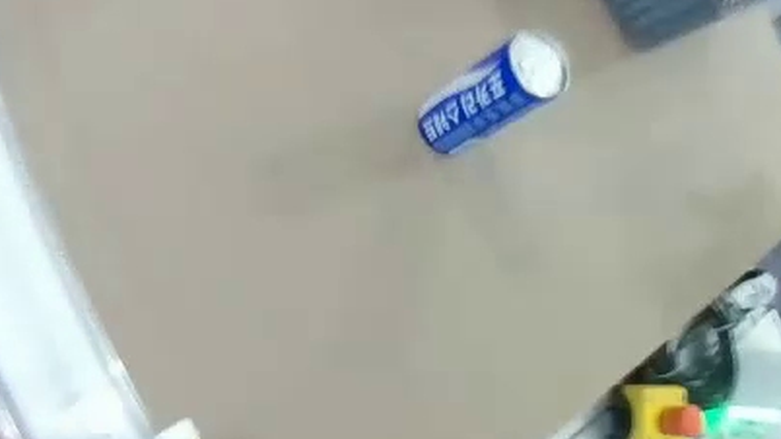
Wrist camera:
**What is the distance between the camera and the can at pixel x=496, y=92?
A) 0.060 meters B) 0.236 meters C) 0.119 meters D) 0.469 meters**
D

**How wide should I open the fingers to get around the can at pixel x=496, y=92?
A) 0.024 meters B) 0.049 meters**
B

